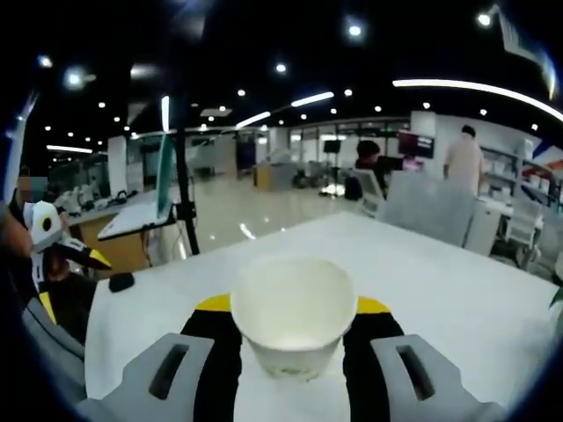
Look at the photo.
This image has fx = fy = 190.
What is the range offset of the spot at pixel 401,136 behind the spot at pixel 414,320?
1.84 m
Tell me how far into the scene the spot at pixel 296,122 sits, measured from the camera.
5.81 m
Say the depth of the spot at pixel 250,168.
6.00 m
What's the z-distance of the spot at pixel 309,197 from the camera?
4.90 m
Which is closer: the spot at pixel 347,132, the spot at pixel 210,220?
The spot at pixel 210,220
